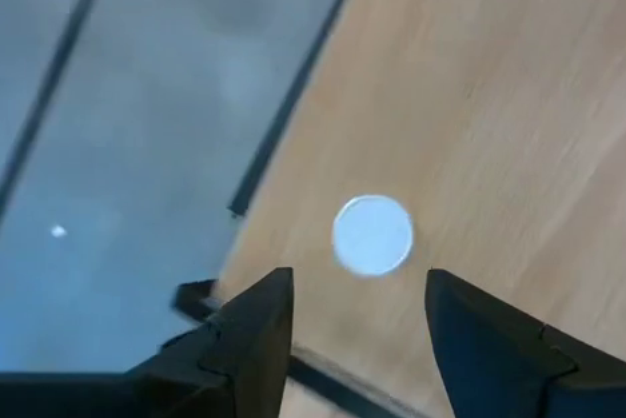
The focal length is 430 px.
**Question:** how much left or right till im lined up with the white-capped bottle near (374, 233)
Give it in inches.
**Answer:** 0.4 in right

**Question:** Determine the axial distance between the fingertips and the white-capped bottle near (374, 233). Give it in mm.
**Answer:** 87 mm

